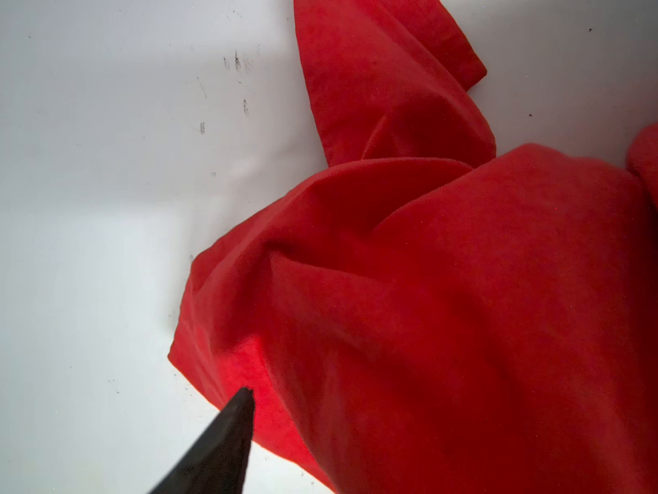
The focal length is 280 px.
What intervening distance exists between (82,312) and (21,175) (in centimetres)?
11.5

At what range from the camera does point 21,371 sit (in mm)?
236

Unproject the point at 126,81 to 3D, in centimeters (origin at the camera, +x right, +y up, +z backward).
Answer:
(-16.9, 12.9, -23.5)

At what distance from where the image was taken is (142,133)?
236 mm

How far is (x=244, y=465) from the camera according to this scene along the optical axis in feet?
0.286

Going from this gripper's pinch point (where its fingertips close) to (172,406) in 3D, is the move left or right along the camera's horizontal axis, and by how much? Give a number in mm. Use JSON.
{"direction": "left", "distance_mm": 133}

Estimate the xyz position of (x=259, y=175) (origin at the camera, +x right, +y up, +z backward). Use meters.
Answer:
(-0.059, 0.057, -0.238)

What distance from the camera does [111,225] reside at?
0.235m

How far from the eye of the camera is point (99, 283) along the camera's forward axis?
0.236m

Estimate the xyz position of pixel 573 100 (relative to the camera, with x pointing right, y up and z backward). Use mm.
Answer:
(224, 125, -243)

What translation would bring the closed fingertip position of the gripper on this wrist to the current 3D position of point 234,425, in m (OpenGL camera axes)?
(-0.029, 0.003, 0.016)

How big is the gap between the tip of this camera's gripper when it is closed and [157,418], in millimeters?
222

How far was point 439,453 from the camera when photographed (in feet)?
0.274

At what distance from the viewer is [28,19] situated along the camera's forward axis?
0.763 feet

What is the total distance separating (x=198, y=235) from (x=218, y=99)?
109mm

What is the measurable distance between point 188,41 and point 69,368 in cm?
27.2

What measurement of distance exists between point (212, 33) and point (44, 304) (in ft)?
0.825

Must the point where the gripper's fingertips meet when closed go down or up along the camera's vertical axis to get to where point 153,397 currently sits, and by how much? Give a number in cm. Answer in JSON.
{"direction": "down", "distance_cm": 6.8}

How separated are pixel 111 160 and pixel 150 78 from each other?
72mm

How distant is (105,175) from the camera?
0.235 m

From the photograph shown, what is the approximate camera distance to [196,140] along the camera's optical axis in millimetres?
237

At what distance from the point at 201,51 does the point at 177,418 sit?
0.952ft
